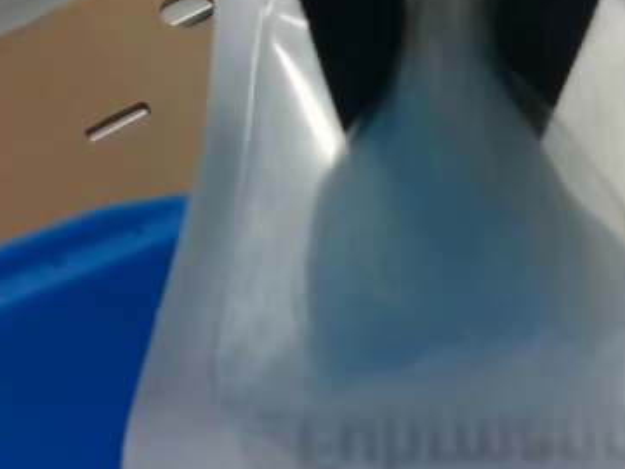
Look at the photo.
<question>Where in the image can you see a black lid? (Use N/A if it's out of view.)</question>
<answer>N/A</answer>
